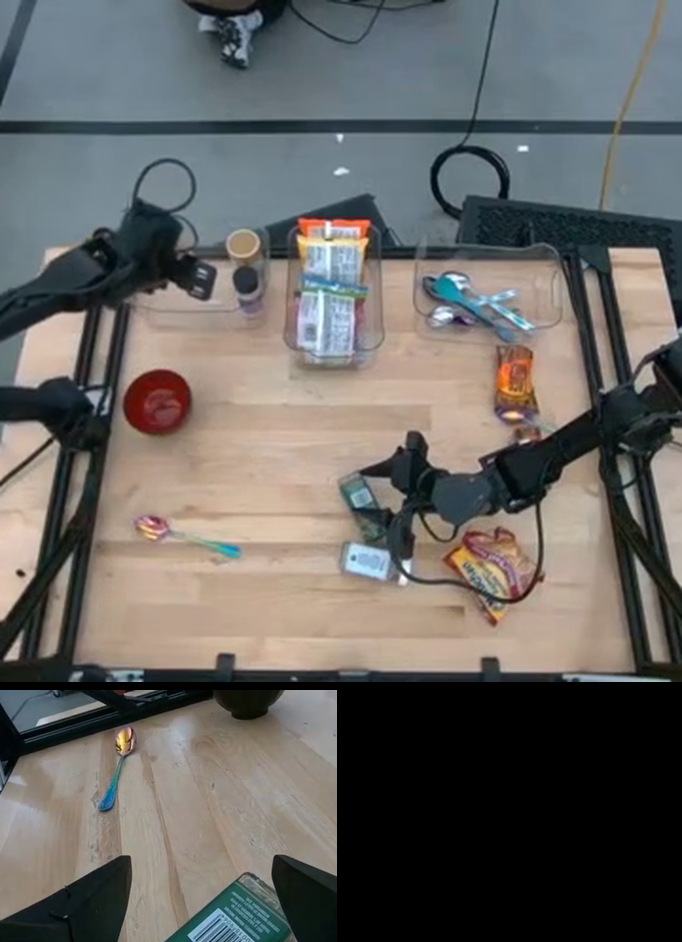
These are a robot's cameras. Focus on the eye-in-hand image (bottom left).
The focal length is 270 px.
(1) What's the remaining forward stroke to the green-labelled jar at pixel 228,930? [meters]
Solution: 0.014 meters
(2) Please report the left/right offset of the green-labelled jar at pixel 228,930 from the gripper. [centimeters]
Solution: right by 1.7 centimeters
